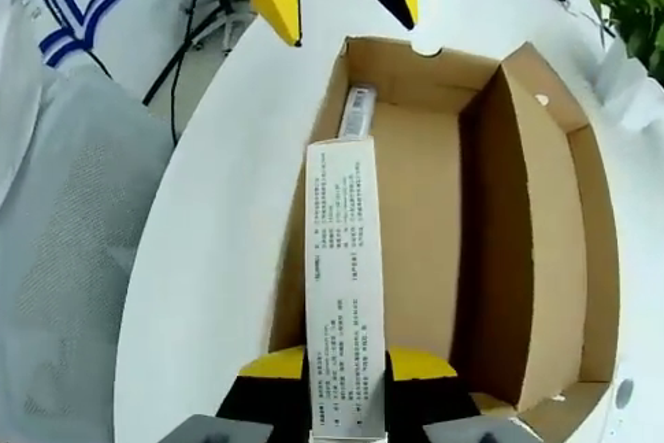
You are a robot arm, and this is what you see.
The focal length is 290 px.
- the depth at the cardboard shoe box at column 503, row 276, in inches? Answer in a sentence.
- From the viewpoint of this photo, the cardboard shoe box at column 503, row 276 is 7 in away.
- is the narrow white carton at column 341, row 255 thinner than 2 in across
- yes
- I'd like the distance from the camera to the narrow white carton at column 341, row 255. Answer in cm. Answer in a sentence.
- Measured from the camera, the narrow white carton at column 341, row 255 is 10 cm away.
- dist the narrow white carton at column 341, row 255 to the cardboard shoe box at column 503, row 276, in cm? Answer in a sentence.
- As the crow flies, the narrow white carton at column 341, row 255 to the cardboard shoe box at column 503, row 276 is 15 cm.
